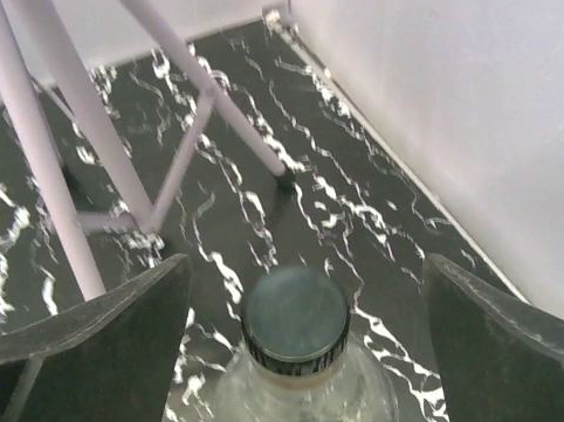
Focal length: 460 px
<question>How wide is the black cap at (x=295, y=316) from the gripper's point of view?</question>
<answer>27 mm</answer>
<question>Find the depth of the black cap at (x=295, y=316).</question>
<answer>115 mm</answer>
